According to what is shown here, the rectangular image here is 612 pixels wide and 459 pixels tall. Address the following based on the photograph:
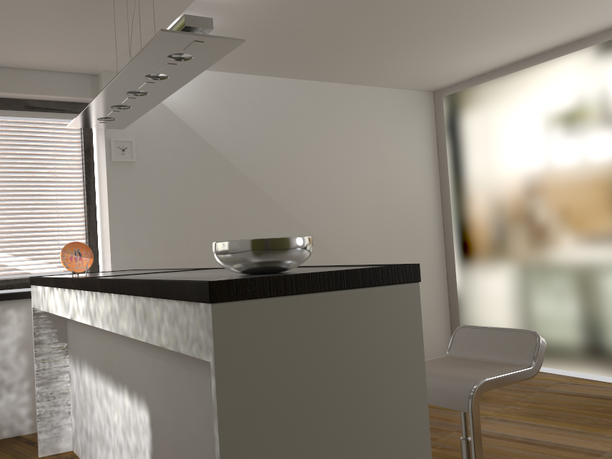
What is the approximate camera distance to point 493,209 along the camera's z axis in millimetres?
5982

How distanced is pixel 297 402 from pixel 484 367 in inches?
35.8

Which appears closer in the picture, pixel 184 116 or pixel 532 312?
pixel 184 116

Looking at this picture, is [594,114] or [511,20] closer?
[511,20]

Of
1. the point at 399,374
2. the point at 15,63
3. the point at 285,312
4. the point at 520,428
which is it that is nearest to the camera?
the point at 285,312

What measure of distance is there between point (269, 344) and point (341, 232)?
436cm

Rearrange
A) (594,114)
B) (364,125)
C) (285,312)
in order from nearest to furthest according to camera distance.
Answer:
(285,312) → (594,114) → (364,125)

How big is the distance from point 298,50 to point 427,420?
3.68 meters

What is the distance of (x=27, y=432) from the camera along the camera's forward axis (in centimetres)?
453

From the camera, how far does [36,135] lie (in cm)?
486

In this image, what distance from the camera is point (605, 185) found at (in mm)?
5011

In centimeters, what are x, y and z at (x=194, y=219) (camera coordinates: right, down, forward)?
(-91, -8, 517)

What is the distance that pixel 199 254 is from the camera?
17.0 feet

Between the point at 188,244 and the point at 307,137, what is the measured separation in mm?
1515

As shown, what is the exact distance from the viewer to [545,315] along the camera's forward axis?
18.2ft

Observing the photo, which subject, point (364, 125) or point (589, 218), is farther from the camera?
point (364, 125)

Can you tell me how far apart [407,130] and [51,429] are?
4.24 meters

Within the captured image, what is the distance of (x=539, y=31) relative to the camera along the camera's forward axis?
4895mm

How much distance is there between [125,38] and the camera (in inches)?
164

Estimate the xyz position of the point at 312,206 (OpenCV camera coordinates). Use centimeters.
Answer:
(6, -21, 577)

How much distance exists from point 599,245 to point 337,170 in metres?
2.31

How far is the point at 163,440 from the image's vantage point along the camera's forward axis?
8.19 feet

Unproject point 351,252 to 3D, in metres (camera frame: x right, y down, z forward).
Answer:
(0.43, 0.22, 5.96)
